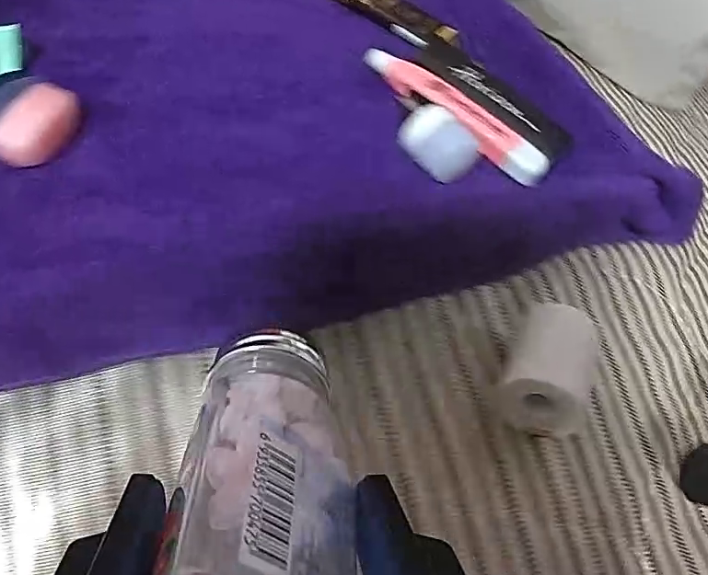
- depth reading for the pink case at (32, 127): 17.1 cm
- estimated depth of point (74, 424): 14.1 cm
- more distant: point (191, 5) or the purple towel at (174, 222): point (191, 5)
- farther target (the white cap at (548, 384), point (304, 116)): point (304, 116)
- point (201, 516)/the pink highlighter at (461, 117) closer to camera: point (201, 516)
